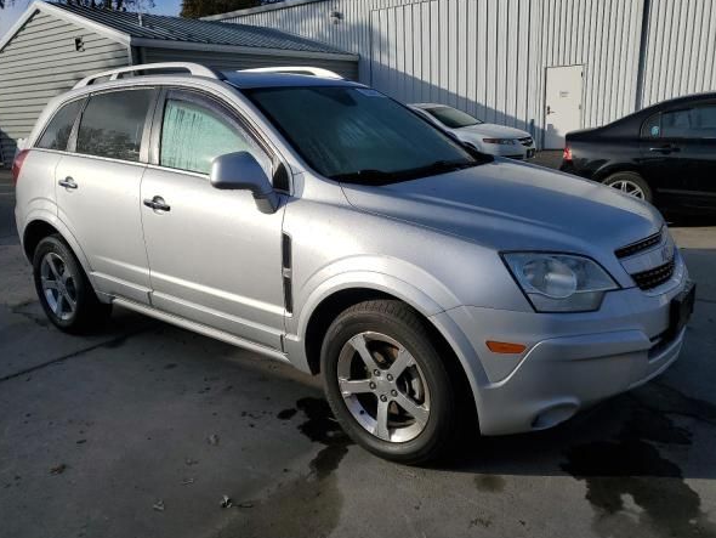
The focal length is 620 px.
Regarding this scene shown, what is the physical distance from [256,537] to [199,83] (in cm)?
235

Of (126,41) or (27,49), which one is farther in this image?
(27,49)

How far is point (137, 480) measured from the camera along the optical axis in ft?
9.02

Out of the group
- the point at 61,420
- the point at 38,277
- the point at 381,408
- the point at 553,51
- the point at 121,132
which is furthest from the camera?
the point at 553,51

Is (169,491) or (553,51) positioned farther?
(553,51)

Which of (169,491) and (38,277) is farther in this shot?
(38,277)

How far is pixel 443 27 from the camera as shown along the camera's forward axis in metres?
17.5

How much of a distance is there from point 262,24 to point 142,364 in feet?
69.1

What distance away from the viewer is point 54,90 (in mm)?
15618

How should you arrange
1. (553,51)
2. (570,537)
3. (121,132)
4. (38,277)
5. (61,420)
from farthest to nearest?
(553,51)
(38,277)
(121,132)
(61,420)
(570,537)

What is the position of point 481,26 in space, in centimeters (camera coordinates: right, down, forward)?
(334, -658, 1680)

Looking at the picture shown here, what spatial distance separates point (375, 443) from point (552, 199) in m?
1.39

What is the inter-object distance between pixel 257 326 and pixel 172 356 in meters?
1.20

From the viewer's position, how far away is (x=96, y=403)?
3.48 meters

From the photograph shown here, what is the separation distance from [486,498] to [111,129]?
10.3 feet

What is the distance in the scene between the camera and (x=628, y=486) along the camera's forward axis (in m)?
2.59

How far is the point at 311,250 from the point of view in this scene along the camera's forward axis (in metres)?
2.81

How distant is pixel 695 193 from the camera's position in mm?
6756

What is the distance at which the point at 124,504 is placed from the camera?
2591 mm

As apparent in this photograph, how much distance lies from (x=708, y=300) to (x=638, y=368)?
2.69m

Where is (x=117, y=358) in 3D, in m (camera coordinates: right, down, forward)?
(-1.58, 0.59, 4.09)

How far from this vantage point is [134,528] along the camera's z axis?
2.44 meters

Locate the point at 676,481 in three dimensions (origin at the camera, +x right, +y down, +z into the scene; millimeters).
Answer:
(1336, 891, 2614)
